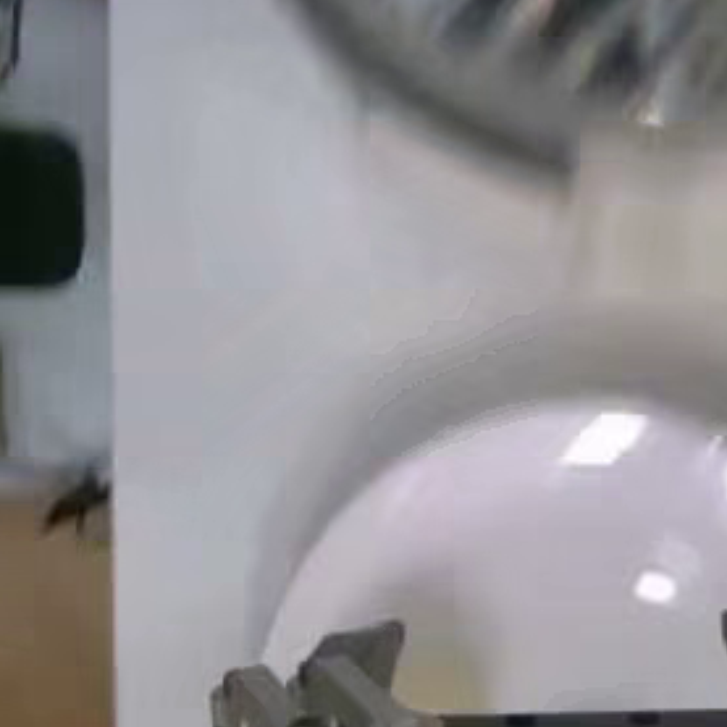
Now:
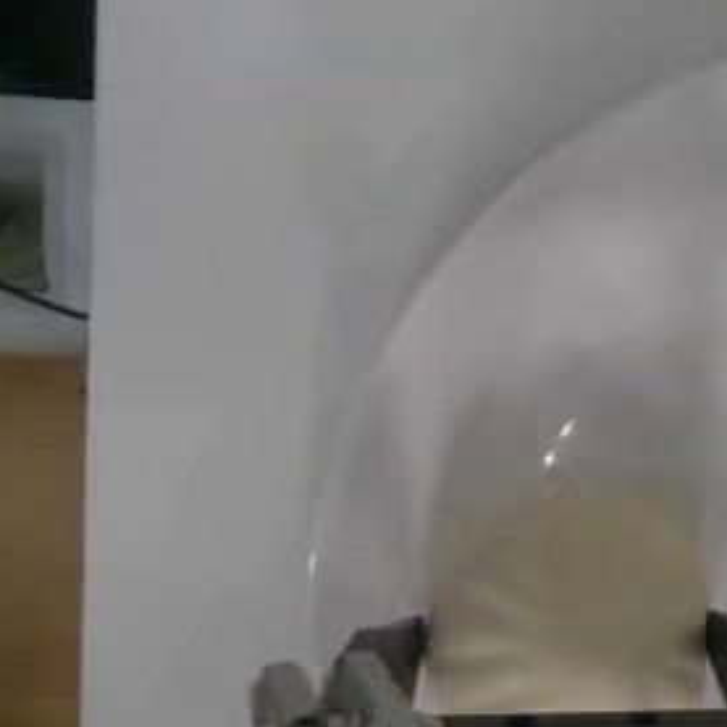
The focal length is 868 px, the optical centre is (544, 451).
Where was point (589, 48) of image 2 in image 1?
[402, 400]
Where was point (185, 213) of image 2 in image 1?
[168, 508]
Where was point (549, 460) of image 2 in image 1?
hidden
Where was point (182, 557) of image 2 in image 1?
[176, 713]
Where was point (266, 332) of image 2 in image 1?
[221, 575]
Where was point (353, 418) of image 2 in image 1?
[275, 633]
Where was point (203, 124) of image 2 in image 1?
[176, 455]
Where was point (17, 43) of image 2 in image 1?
out of view
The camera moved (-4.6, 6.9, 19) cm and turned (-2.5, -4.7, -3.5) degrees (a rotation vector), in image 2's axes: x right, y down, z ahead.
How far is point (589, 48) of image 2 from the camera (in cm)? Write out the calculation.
Match in image 1: (402, 400)
Lens distortion: small
With the camera's turn undone = (402, 400) rotated by (2.5, 4.7, 3.5) degrees = (478, 356)
Shift in y = 356 - 48 = 308 px
Pixels from centre = 356 - 451 = -95 px
Depth = (focal length × move down - pixels from centre × move ahead) / shift = (868 × 6.9 - (-95) × 19) / 308 = (5989.2 - (-1805)) / 308 = 7794.2 / 308 = 25.3 cm
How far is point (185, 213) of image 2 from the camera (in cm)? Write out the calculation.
Match in image 1: (168, 508)
Lens distortion: small
With the camera's turn undone = (168, 508) rotated by (2.5, 4.7, 3.5) degrees = (249, 449)
Shift in y = 449 - 213 = 236 px
Pixels from centre = 449 - 451 = -2 px
Depth = (focal length × move down - pixels from centre × move ahead) / shift = (868 × 6.9 - (-2) × 19) / 236 = (5989.2 - (-38)) / 236 = 6027.2 / 236 = 25.5 cm
